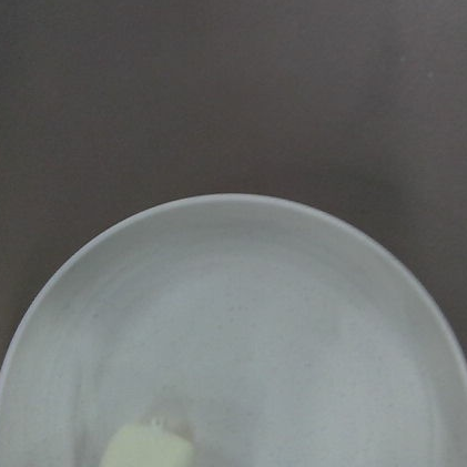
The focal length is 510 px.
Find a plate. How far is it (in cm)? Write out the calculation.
Location: (244, 320)
Endpoints: (17, 330), (450, 330)
Apparent size = 450 - 17 = 433 px
Physical size ≈ 17.9 cm
Distance from the camera = focal length * physical size / apparent size = 510 * 17.9 / 433 = 21.1 cm
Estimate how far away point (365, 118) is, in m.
0.237
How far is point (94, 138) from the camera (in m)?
0.247
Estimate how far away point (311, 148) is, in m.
0.238
